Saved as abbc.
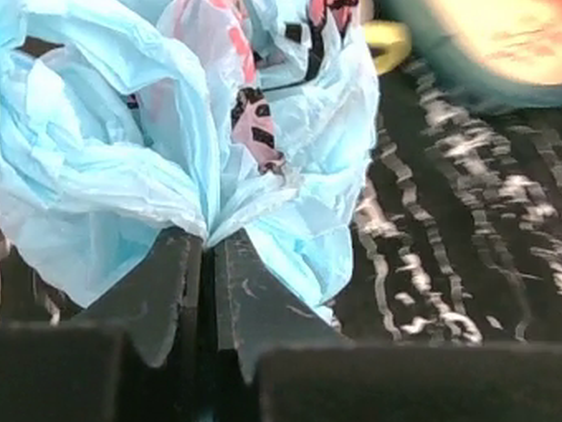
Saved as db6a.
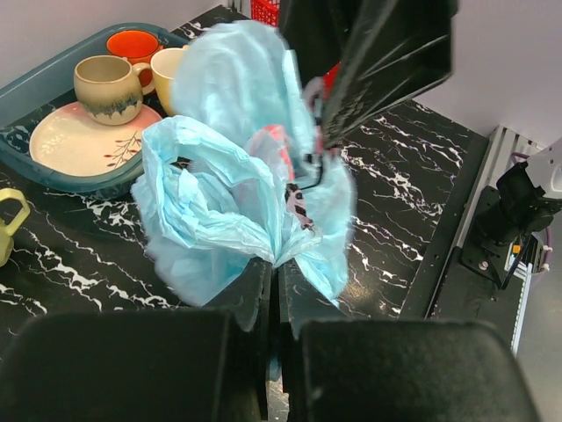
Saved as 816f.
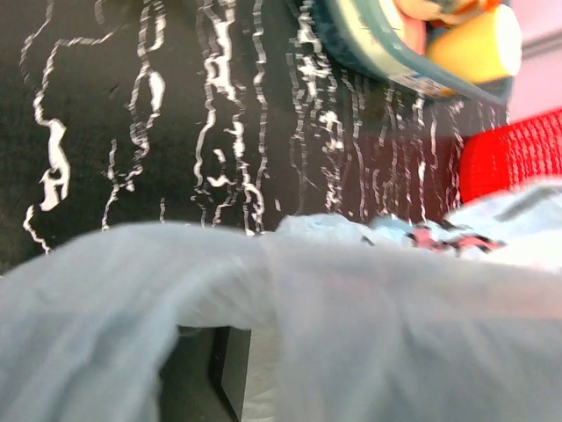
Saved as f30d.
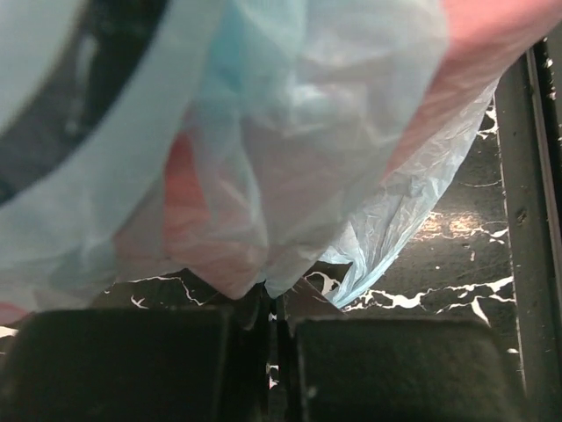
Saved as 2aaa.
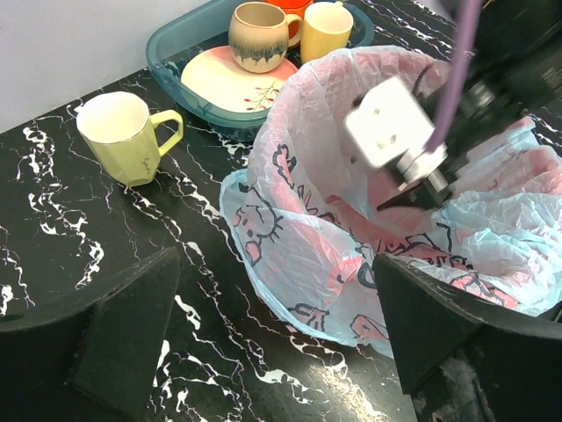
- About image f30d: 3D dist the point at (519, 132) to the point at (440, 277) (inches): 5.2
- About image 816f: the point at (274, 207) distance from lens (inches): 11.9
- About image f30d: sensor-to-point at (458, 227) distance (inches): 9.7
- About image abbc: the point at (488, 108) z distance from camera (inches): 21.7
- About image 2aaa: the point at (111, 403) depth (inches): 3.5
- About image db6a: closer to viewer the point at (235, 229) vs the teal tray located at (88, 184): point at (235, 229)
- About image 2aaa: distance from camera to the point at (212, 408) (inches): 14.6
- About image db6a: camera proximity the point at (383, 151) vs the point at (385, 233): point at (385, 233)
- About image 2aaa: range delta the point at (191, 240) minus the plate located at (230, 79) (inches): -5.0
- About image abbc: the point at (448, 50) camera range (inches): 18.7
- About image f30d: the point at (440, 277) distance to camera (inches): 9.4
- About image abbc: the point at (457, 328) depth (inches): 19.4
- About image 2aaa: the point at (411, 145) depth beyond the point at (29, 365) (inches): 5.9
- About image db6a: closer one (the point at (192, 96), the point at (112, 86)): point at (192, 96)
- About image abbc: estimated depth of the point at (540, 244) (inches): 20.8
